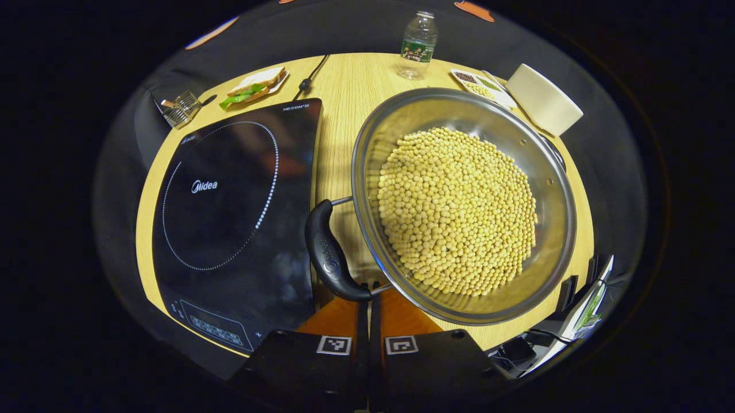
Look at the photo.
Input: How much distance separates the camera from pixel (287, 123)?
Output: 15.9 cm
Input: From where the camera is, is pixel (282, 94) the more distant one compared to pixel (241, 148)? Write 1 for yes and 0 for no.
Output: 1
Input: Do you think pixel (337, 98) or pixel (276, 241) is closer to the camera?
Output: pixel (276, 241)
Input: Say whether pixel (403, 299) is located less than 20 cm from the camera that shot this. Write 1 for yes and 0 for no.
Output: 1
